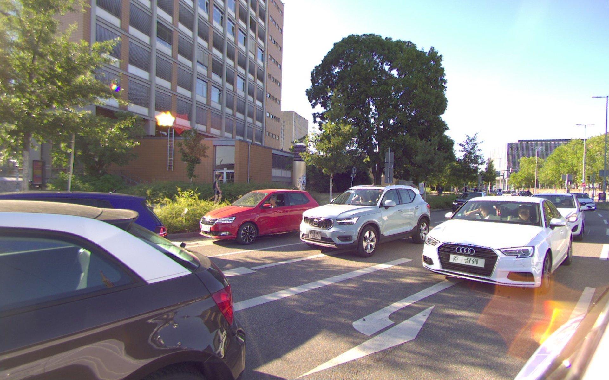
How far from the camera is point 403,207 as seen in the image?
26.5ft

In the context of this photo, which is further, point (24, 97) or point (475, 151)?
point (475, 151)

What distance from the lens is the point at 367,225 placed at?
7014 millimetres

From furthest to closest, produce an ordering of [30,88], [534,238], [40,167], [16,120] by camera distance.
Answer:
[40,167] → [30,88] → [16,120] → [534,238]

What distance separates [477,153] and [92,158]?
3541 centimetres

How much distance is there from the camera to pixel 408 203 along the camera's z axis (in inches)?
331

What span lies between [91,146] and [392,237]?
23929mm

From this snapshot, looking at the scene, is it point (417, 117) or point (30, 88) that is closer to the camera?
point (30, 88)

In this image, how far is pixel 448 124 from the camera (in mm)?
34135

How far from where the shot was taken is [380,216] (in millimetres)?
7408

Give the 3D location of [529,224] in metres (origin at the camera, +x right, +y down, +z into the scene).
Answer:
(3.65, 0.59, 5.03)

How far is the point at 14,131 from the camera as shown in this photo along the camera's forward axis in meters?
7.23

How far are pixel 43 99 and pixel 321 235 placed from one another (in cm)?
715

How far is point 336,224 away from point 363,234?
0.65 meters

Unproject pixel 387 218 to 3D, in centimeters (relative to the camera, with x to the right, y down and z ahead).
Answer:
(211, 76, 761)

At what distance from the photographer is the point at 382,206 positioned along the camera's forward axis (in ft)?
25.0

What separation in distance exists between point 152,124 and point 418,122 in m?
27.8

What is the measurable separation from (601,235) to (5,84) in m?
17.4

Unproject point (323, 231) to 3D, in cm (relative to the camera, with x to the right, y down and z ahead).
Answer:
(51, 99, 710)

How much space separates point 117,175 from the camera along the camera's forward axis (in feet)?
79.9

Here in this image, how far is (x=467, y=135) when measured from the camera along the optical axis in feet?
110

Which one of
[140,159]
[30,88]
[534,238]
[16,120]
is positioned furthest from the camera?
[140,159]

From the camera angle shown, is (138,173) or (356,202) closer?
(356,202)
